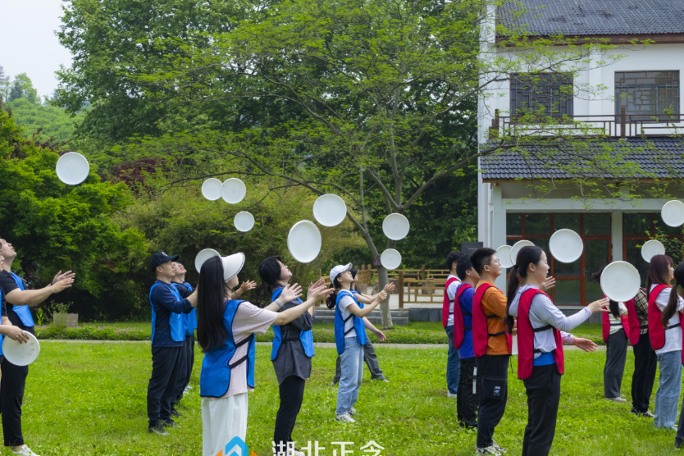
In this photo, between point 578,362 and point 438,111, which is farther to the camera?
point 438,111

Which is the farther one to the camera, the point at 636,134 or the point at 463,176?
the point at 463,176

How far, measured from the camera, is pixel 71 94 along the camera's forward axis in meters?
30.0

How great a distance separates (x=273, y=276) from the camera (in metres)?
5.81

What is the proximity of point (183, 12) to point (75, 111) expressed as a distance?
6.82 metres

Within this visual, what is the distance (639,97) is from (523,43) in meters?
9.28

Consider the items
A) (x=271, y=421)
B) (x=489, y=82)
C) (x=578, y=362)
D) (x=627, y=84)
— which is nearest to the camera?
(x=271, y=421)

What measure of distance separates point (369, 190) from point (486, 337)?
39.7ft

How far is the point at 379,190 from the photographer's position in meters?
19.8

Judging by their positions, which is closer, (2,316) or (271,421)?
(2,316)

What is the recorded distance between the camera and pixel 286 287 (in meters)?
5.39

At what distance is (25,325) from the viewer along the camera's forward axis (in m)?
6.15

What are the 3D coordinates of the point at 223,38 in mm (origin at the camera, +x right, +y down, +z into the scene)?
(-2678, -4269, 16043)

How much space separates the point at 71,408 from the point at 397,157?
13390mm

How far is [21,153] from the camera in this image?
1943 cm

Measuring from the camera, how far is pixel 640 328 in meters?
8.46

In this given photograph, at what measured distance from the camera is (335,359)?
1252 cm

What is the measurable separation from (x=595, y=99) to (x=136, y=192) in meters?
14.9

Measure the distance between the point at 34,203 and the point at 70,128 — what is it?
49.3 meters

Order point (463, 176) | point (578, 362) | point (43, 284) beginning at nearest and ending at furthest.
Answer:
point (578, 362) < point (43, 284) < point (463, 176)

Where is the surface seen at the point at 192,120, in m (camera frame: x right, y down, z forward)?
(-5.44, -3.89, 25.78)

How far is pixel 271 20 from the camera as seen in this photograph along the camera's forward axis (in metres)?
16.3

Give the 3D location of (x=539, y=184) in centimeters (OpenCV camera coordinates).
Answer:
(565, -127, 2104)
